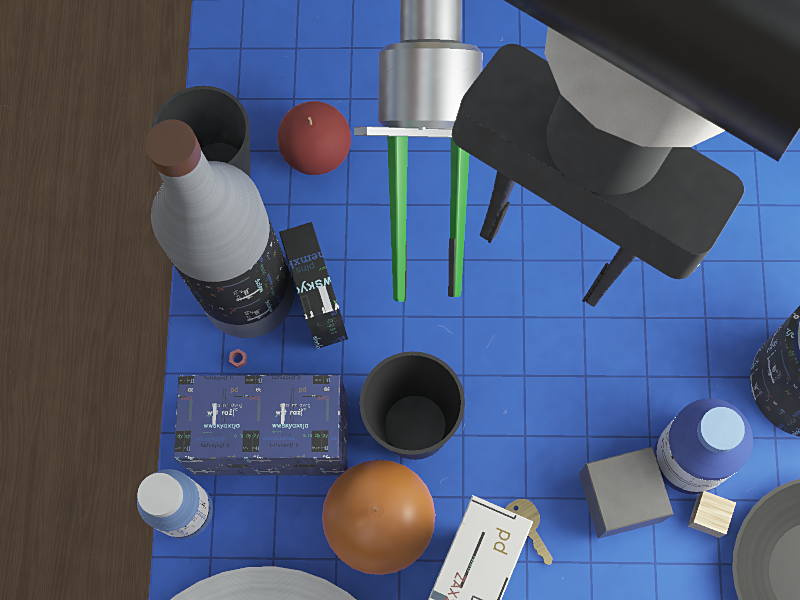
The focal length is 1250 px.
what's the real distance the cup seen at column 412, row 404 to the cube seen at column 711, row 514
(Unit: meters) Roughly is fine. Answer in a sentence.
The cup seen at column 412, row 404 and the cube seen at column 711, row 514 are 0.24m apart.
When you look at this picture and think about how far things are from the camera, which would you say is nearer, point column 496, row 206 or the box seen at column 313, row 285? Answer in a sentence.
Of point column 496, row 206 and the box seen at column 313, row 285, the lower depth value goes to point column 496, row 206.
Looking at this photo, what's the depth of the cube seen at column 711, row 514? (Unit: meters) Roughly is fine. Answer in a sentence.
Measured from the camera, the cube seen at column 711, row 514 is 0.93m away.
From the camera's point of view, which is nearer: the cup seen at column 412, row 404 or point column 592, row 198? Answer in a sentence.
Between the cup seen at column 412, row 404 and point column 592, row 198, the one more in the foreground is point column 592, row 198.
For point column 494, row 112 and point column 331, row 327, which is farther from the camera? Answer in a sentence.
Between point column 494, row 112 and point column 331, row 327, the one lying at greater depth is point column 331, row 327.
Depth reading at point column 259, row 453? (Unit: meters) Roughly is fine. Answer in a sentence.
Judging by eye, point column 259, row 453 is 0.90m from the camera.
Tell me which of point column 782, row 7 and point column 765, row 453 sits nearer to the lens. Answer in a sentence.
Between point column 782, row 7 and point column 765, row 453, the one closer to the camera is point column 782, row 7.
